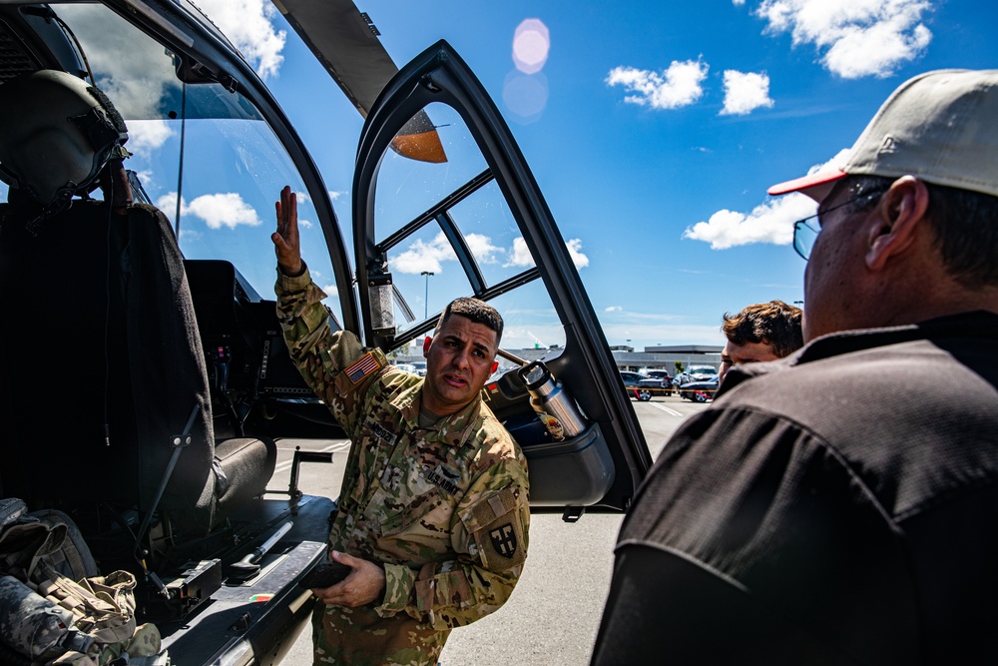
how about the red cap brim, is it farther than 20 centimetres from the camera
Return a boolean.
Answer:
True
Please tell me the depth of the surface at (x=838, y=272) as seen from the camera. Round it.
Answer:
49 centimetres.
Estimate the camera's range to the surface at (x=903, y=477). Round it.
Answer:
37 centimetres.
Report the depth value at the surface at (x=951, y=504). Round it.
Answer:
36 centimetres.
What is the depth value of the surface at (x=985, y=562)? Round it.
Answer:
36 centimetres.
